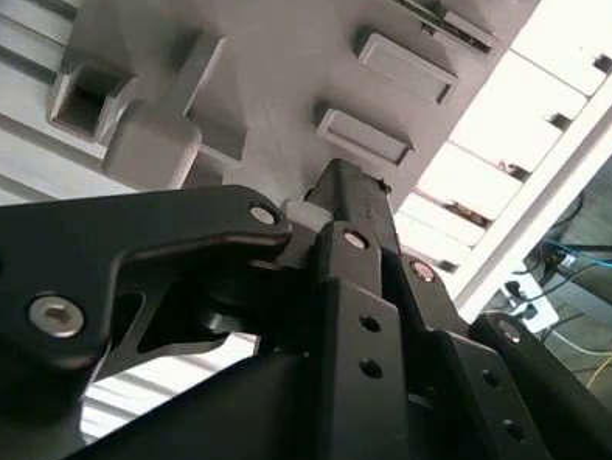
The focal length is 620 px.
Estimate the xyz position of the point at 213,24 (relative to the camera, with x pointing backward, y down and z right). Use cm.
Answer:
(-33.2, -11.1, -5.0)

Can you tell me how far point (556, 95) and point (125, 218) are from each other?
1.081 ft

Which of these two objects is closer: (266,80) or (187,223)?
(187,223)

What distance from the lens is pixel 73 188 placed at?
0.39 m

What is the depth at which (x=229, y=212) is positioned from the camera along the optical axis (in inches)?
4.43

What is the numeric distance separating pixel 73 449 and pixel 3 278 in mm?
22

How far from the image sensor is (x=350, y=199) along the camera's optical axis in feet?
0.49

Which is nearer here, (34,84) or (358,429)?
(358,429)

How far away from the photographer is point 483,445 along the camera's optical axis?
0.08 meters

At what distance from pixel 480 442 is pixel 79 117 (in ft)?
0.97

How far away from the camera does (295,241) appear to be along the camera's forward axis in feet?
0.41

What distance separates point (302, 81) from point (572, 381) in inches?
10.39

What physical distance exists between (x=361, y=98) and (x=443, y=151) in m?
0.07

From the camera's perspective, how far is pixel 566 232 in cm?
136.0

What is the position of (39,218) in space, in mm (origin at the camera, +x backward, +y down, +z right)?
(-88, -2, -38)

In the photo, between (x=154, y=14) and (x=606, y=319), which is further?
(x=606, y=319)

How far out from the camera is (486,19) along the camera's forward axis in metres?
0.33

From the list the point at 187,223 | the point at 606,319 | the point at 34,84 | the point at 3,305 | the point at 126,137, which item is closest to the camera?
the point at 3,305

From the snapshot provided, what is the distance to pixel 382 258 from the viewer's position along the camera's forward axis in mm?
135

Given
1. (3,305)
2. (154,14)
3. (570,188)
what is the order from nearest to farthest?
(3,305)
(154,14)
(570,188)

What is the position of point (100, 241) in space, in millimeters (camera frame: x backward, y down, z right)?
(-90, 2, -30)

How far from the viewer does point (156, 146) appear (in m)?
0.22
